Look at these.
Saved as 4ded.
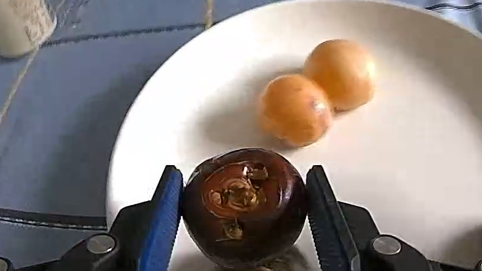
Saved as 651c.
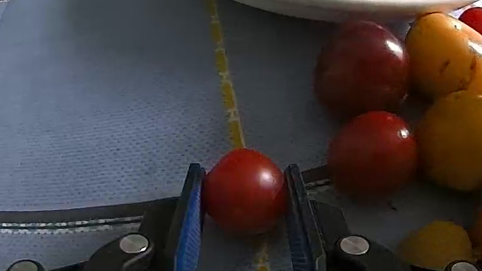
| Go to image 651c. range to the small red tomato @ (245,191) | 104 millimeters |
